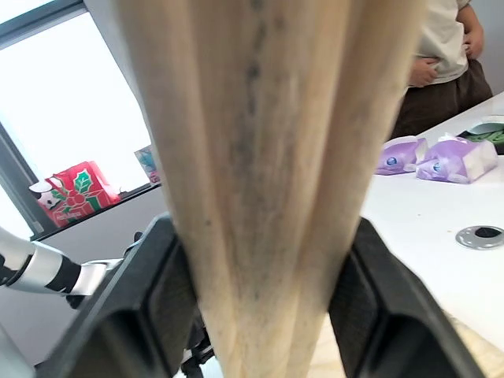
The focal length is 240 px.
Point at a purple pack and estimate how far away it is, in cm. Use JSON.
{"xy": [459, 161], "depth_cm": 46.9}
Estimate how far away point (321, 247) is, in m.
0.062
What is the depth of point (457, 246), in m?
0.333
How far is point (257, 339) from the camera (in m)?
0.085
